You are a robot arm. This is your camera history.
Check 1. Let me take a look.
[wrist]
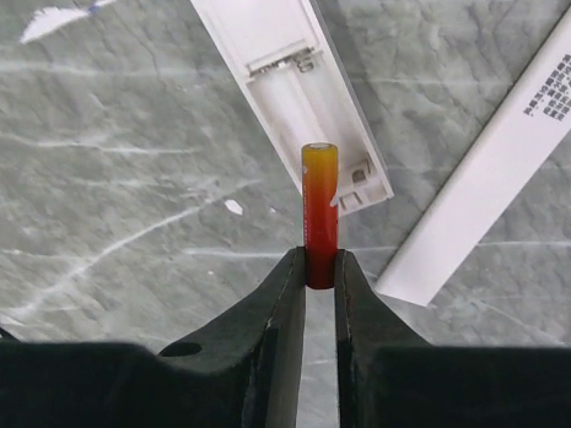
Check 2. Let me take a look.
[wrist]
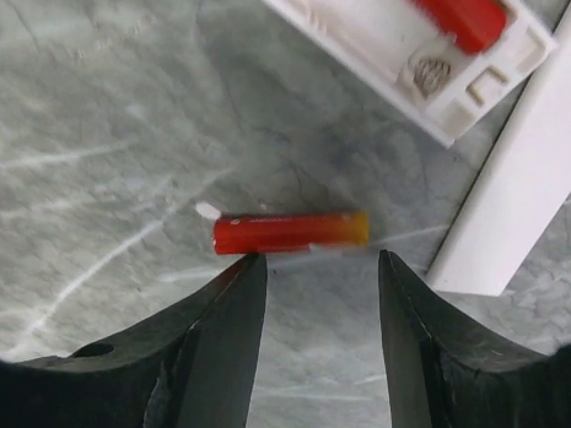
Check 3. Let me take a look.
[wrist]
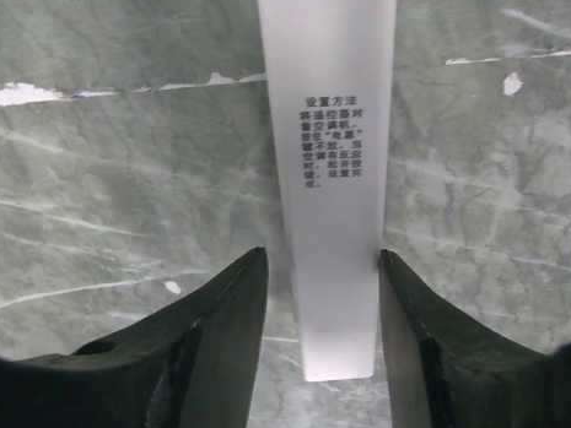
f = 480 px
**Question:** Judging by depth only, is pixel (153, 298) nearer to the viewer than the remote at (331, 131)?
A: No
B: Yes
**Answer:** A: No

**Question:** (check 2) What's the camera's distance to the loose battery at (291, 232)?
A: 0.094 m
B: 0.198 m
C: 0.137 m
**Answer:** C: 0.137 m

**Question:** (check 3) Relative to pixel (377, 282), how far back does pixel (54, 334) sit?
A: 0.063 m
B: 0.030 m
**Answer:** A: 0.063 m

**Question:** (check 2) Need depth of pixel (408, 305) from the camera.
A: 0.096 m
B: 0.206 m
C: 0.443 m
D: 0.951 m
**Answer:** A: 0.096 m

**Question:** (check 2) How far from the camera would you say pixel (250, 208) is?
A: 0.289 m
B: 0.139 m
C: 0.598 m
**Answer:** B: 0.139 m

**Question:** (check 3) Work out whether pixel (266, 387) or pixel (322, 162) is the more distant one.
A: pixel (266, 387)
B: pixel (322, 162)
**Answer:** A: pixel (266, 387)

